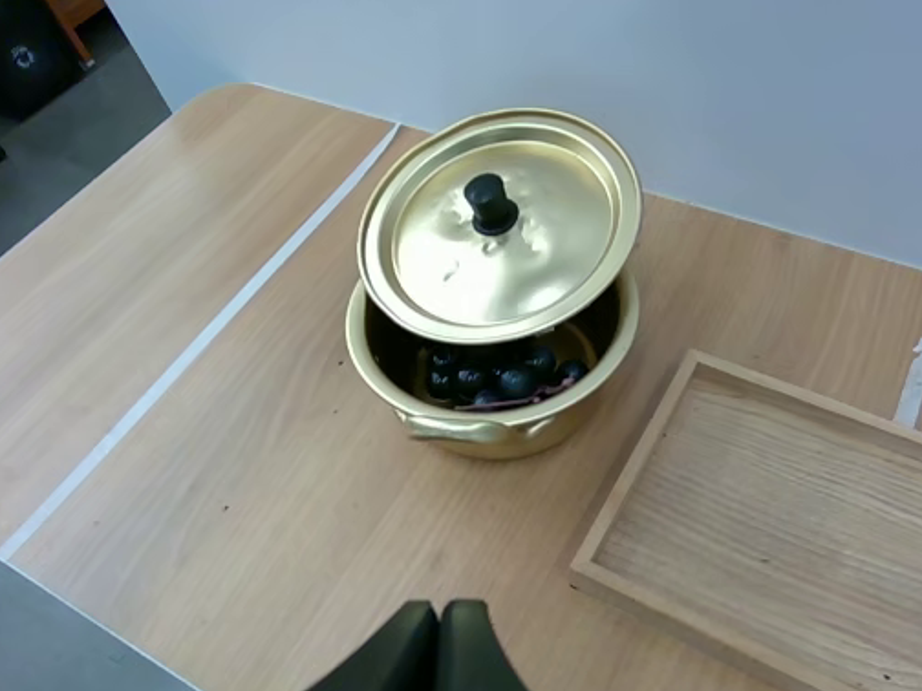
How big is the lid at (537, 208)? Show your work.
Actual size ~ 15.5 cm
Endpoints: (370, 292), (629, 163)
Apparent size = sqrt((629 - 370)**2 + (292 - 163)**2) = 289 px
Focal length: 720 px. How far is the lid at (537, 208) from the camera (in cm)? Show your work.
Distance = focal length * actual size / apparent size = 720 * 15.5 / 289 = 38.6 cm
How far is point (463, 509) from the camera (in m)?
0.415
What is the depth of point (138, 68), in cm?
200.7
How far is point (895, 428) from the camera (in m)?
0.390
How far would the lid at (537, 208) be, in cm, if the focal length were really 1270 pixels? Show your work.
Distance = focal length * actual size / apparent size = 1270 * 15.5 / 289 = 68.1 cm
